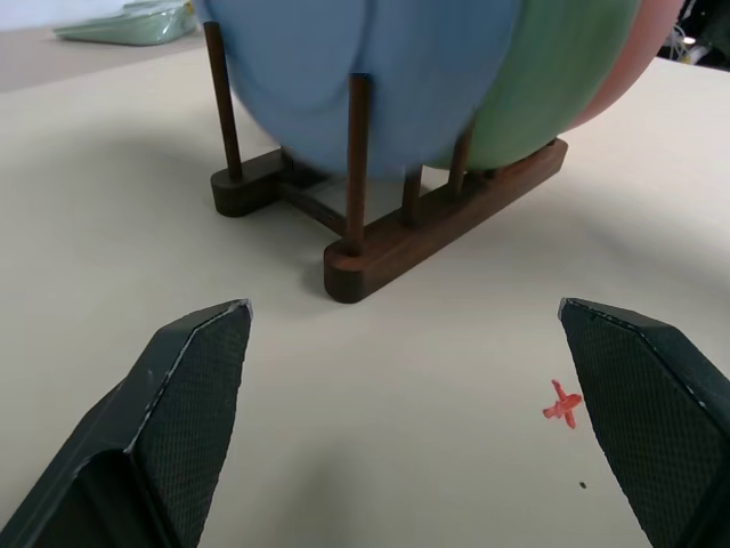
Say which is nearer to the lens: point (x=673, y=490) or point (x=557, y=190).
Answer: point (x=673, y=490)
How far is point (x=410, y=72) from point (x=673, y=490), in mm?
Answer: 131 millimeters
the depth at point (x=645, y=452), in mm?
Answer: 72 millimeters
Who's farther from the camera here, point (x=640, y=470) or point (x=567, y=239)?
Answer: point (x=567, y=239)
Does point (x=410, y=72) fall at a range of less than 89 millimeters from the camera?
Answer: no
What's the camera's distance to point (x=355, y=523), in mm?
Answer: 129 millimeters
